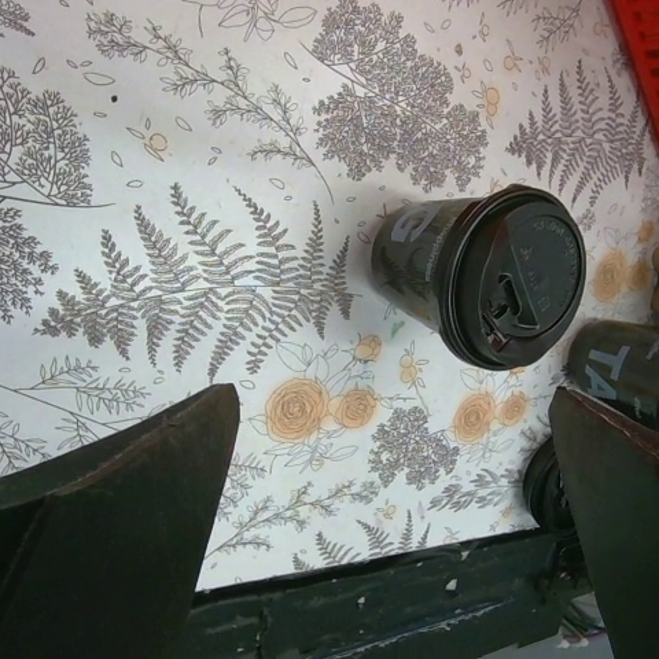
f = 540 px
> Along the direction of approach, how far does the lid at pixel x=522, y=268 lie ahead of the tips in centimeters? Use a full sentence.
Measured along the approach axis, the fingertips are short of the lid at pixel x=522, y=268 by 10.2cm.
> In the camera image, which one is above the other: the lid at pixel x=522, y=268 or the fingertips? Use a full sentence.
The lid at pixel x=522, y=268 appears above the fingertips in the camera image.
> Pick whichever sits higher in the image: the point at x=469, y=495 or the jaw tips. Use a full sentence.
The jaw tips are higher in the image.
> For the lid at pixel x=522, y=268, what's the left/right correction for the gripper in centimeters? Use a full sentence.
The off-center distance of the lid at pixel x=522, y=268 from the gripper centerline is 5.8cm to the right.
